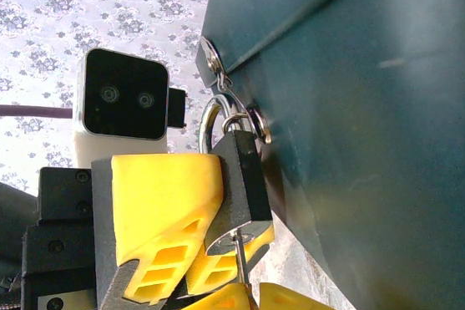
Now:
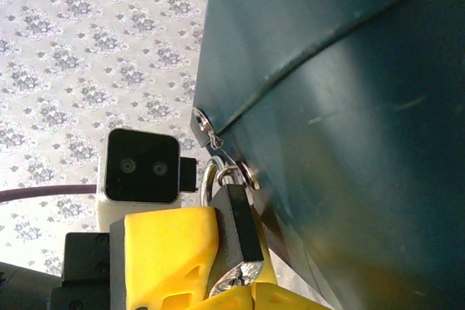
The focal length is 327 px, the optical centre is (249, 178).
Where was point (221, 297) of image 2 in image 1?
moved
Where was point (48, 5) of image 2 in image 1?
out of view
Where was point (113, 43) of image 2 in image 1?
out of view
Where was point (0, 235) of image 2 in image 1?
out of view
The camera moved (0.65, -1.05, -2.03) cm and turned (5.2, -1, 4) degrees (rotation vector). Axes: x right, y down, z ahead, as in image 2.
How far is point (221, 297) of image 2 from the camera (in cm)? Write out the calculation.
Match in image 1: it moved, so can't triangulate
Depth ≈ 8.2 cm
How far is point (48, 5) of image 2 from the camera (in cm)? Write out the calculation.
Match in image 1: out of view, so can't triangulate
Depth ≈ 64.9 cm
